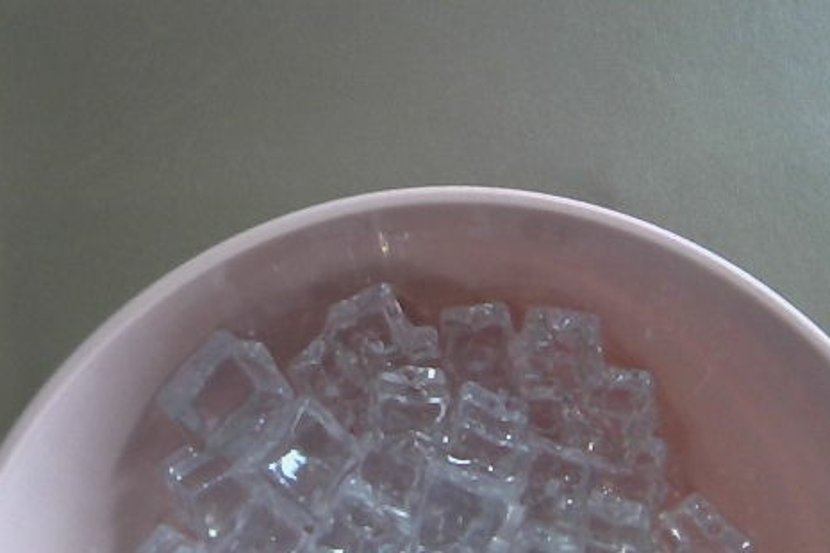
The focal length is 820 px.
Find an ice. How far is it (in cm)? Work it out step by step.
Pixel: (227, 393)
Endpoints: (191, 433), (265, 350)
Span in pixels = √((265 - 191)² + (433 - 350)²) = 111 px
True span ≈ 2.8 cm
Depth = focal length × true span / span in pixels = 820 × 2.8 / 111 = 20.7 cm
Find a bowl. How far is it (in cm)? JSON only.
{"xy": [779, 430], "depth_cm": 18.5}
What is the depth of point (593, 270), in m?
0.187
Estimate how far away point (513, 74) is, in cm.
26.9
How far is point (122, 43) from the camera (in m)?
0.270
